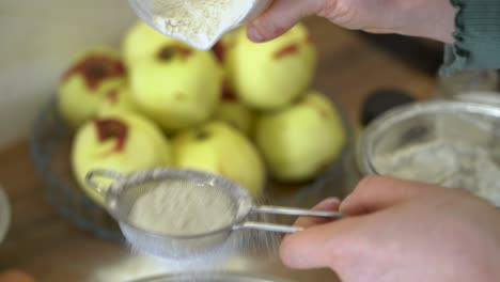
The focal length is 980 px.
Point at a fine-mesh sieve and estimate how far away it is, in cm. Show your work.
Pixel: (189, 179)
Edge pixels: (87, 182), (341, 216)
Size in the image = sqrt((341 - 87)^2 + (216 - 182)^2) = 256 px
Physical size: about 17.2 cm
Depth = focal length * physical size / size in the image = 980 * 17.2 / 256 = 65.8 cm
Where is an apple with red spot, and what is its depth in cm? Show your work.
Pixel: (118, 147)
Edge pixels: (72, 158), (165, 137)
Size in the image = sqrt((165 - 72)^2 + (158 - 137)^2) = 95 px
Physical size: about 7.1 cm
Depth = focal length * physical size / size in the image = 980 * 7.1 / 95 = 73.2 cm
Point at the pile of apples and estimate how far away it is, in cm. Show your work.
Pixel: (201, 108)
Edge pixels: (58, 102), (340, 116)
Size in the image = sqrt((340 - 58)^2 + (116 - 102)^2) = 282 px
Physical size: about 22.4 cm
Depth = focal length * physical size / size in the image = 980 * 22.4 / 282 = 77.8 cm
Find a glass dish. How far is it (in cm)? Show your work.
Pixel: (100, 221)
Edge pixels: (36, 167), (344, 192)
Size in the image = sqrt((344 - 36)^2 + (192 - 167)^2) = 309 px
Physical size: about 24.7 cm
Depth = focal length * physical size / size in the image = 980 * 24.7 / 309 = 78.3 cm
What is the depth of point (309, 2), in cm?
65.1
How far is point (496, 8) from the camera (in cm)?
61.8
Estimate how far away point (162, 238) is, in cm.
64.2
